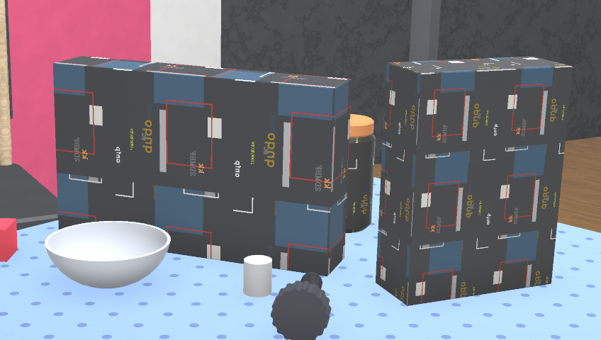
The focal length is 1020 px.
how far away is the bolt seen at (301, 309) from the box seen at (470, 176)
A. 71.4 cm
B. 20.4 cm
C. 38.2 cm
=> B
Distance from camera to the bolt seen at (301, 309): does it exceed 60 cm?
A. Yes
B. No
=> A
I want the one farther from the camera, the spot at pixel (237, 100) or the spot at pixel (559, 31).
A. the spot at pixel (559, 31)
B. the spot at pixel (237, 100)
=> A
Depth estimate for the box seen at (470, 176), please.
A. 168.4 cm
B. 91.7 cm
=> B
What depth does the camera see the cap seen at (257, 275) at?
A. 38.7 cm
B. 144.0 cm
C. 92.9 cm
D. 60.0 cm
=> C
